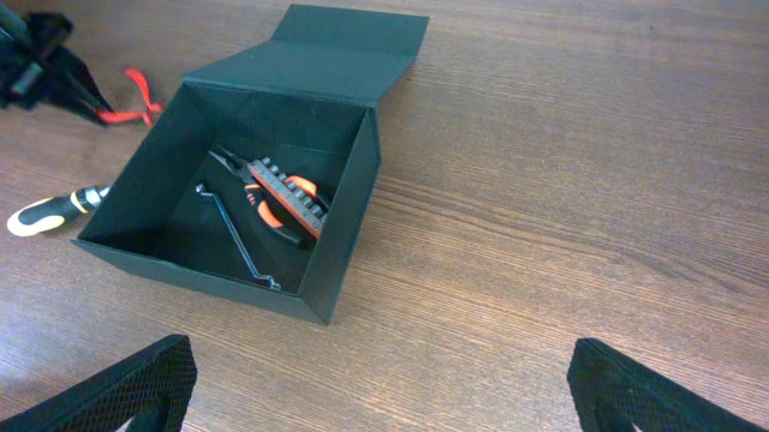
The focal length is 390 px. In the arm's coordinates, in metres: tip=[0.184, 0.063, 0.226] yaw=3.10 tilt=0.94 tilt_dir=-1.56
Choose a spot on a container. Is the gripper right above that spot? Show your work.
Container: at (240, 180)
Spot straight below the gripper: (403, 407)
Error right in the image ~ -0.169 m
Error up in the image ~ 0.218 m
Image right, in the arm's axes = (cos(yaw), sin(yaw)) = (cos(3.10), sin(3.10)) = (-0.999, 0.042)
Image up, in the arm's axes = (-sin(yaw), cos(yaw)) = (-0.042, -0.999)
Move = error right * image right + error up * image up = -0.169 * (-0.999, 0.042) + 0.218 * (-0.042, -0.999) = (0.160, -0.225) m
Goal = tip + move = (0.184, 0.063) + (0.160, -0.225) = (0.344, -0.162) m
Length of the move = sqrt(0.160**2 + (-0.225)**2) = 0.276 m
Lined up (within 0.02 m)? 0.276 >= 0.02, so no
